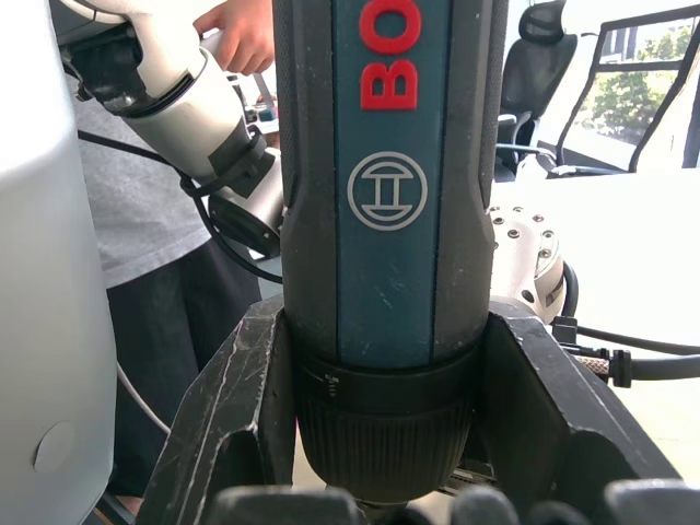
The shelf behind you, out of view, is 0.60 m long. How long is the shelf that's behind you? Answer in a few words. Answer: 0.60 m long
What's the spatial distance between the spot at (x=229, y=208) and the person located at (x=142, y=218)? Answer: 30.6 cm
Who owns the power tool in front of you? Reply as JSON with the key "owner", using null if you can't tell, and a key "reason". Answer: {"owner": null, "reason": "The photo doesn't show who owns the tool."}
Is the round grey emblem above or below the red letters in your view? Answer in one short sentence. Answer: The round grey emblem is below the red letters.
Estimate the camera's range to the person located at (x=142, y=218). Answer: 51.6 cm
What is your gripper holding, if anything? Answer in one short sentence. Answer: My gripper is holding a dark grey and blue-green Bosch tool.
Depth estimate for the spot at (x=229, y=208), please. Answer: 26.7 cm
